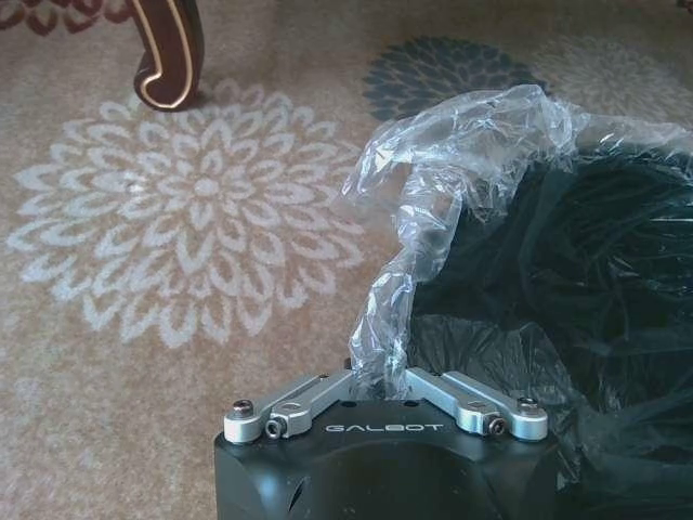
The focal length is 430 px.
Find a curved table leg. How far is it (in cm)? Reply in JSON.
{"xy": [167, 76], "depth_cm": 57.5}
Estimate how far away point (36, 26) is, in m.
0.673
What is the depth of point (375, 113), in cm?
68.9
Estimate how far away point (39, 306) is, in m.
0.451
